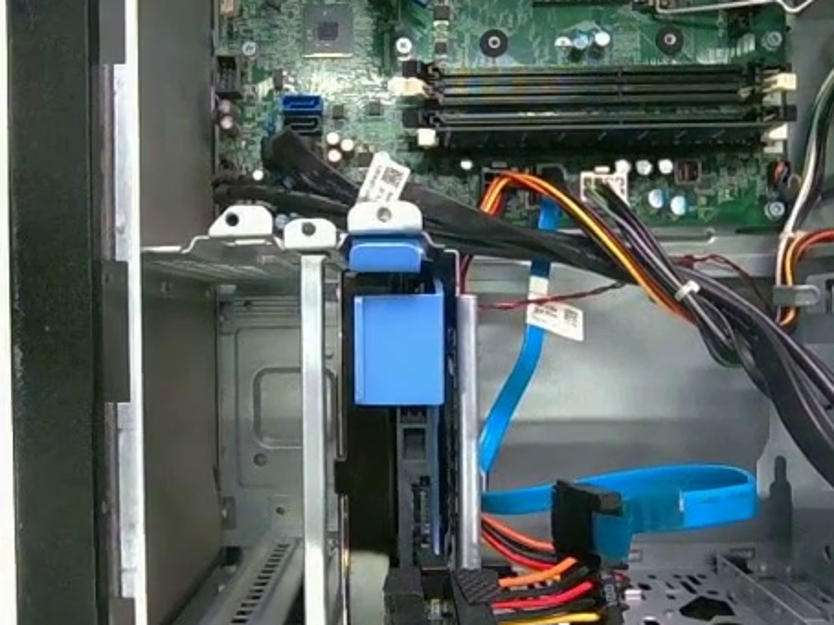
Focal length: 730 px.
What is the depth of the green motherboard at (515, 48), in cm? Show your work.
Real size ~ 24.4 cm
Edge pixels: (217, 44), (785, 52)
Size in the image = sqrt((785 - 217)**2 + (52 - 44)**2) = 568 px
Depth = focal length * real size / size in the image = 730 * 24.4 / 568 = 31.4 cm
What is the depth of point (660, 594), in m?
0.29
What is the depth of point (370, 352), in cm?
17.3
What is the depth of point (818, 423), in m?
0.21
